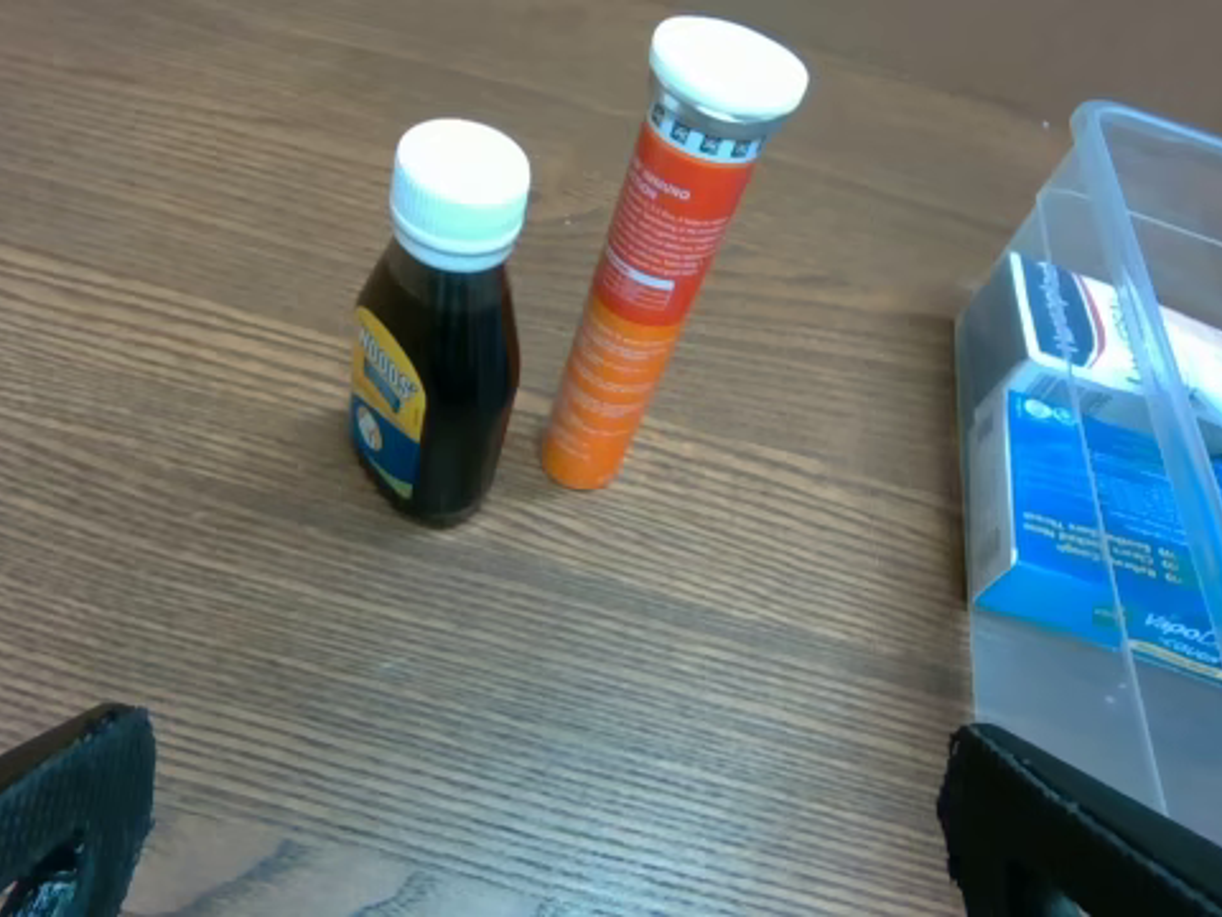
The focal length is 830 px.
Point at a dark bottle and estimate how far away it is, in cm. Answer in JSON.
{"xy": [436, 345], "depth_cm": 19.9}
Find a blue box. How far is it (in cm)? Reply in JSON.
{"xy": [1042, 584], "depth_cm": 25.2}
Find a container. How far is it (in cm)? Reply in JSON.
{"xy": [1172, 215], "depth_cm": 32.3}
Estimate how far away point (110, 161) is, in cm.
32.7
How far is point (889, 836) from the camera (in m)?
0.220
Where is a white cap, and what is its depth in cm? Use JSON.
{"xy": [459, 187], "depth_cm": 17.3}
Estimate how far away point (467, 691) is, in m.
0.221
